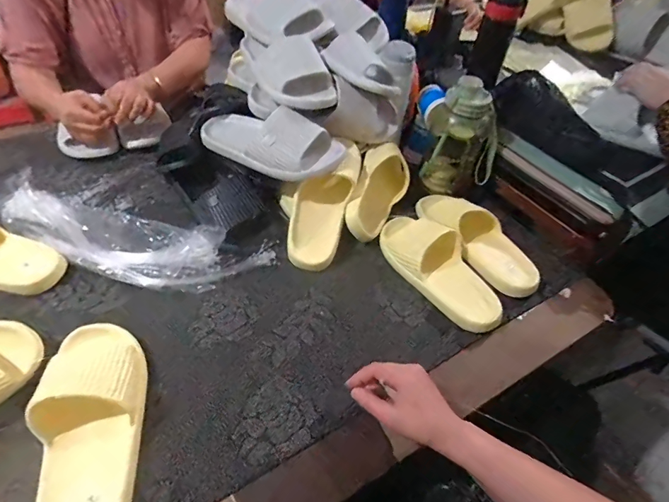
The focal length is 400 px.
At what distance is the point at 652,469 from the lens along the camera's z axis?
111.8 centimetres

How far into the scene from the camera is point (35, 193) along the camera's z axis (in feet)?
2.29

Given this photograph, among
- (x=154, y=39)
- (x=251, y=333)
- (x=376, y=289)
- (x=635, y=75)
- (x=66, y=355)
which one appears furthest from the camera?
(x=154, y=39)

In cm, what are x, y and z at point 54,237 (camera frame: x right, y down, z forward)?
(-45.1, -2.1, 65.3)

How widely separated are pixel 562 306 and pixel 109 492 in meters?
0.64

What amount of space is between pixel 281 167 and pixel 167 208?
0.23 m

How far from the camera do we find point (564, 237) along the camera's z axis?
0.70 m

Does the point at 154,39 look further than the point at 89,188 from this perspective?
Yes

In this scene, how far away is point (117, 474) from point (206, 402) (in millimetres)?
112

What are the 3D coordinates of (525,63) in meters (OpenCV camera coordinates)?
(0.492, -0.483, 1.045)

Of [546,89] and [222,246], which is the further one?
[546,89]

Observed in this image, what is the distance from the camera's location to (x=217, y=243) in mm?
660

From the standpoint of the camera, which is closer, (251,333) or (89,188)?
(251,333)

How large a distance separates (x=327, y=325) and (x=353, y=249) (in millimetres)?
147

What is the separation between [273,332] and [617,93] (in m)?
0.82

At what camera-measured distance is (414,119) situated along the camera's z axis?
84.0 centimetres

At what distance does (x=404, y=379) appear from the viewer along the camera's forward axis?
48.0 centimetres

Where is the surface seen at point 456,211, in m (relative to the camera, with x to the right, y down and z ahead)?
(0.207, -0.067, 0.687)

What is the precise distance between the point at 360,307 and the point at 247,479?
0.28 metres

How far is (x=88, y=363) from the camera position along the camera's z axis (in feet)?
1.57

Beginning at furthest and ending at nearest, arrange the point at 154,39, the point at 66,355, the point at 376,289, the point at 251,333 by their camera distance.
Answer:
the point at 154,39 → the point at 376,289 → the point at 251,333 → the point at 66,355

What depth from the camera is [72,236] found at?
660mm

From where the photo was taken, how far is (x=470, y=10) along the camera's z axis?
116.1cm
